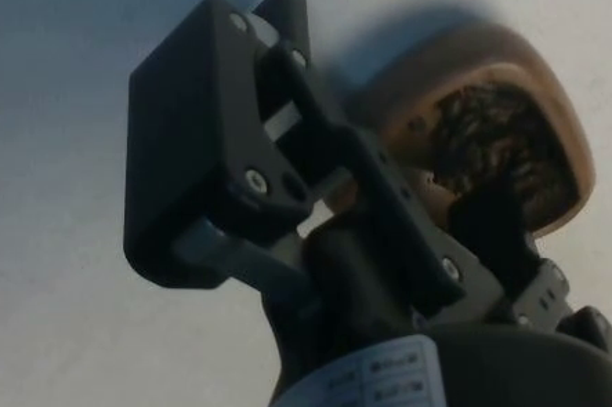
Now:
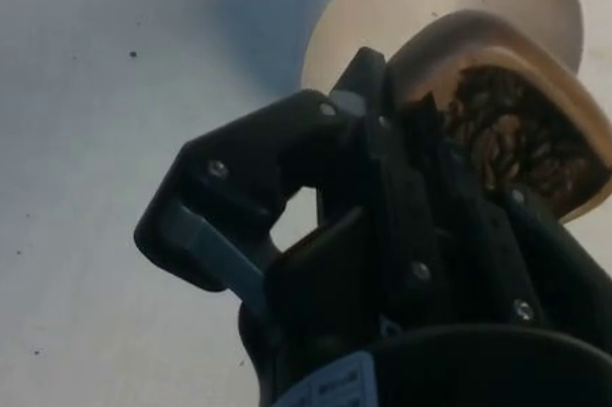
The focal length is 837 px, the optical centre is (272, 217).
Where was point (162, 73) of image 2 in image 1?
out of view
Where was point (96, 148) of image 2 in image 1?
out of view
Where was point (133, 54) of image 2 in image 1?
out of view
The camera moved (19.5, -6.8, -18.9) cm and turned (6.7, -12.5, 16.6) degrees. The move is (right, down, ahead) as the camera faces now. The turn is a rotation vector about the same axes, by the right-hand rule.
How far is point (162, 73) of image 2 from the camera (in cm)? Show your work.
Match in image 1: out of view, so can't triangulate
Depth ≈ 37.8 cm
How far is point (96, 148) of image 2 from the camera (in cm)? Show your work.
Match in image 1: out of view, so can't triangulate
Depth ≈ 39.6 cm
